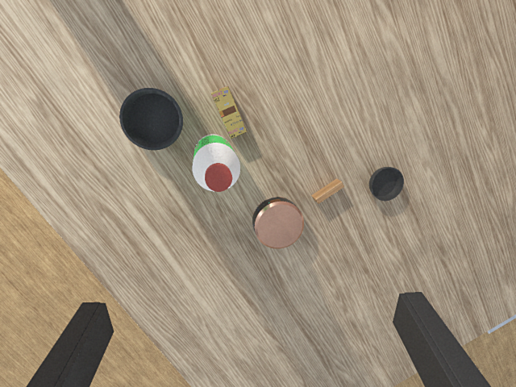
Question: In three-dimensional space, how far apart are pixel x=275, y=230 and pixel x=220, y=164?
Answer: 22 centimeters

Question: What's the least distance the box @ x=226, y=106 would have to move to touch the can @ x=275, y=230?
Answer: 12 centimeters

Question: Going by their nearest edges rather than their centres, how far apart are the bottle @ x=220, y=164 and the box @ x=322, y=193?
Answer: 16 centimeters

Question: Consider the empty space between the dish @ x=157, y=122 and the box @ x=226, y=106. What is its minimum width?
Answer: 5 centimeters

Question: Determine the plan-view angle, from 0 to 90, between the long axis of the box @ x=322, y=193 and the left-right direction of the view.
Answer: 33°

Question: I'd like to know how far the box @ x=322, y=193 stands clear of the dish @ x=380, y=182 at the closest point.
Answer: 5 centimeters

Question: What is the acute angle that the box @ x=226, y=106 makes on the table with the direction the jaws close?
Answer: 69°

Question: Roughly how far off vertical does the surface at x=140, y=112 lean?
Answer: 90°

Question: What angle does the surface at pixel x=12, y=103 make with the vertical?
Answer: 90°

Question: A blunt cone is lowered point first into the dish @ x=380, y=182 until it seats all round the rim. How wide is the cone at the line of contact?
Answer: 6 centimeters

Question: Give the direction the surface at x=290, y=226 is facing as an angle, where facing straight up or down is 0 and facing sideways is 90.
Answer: 0°

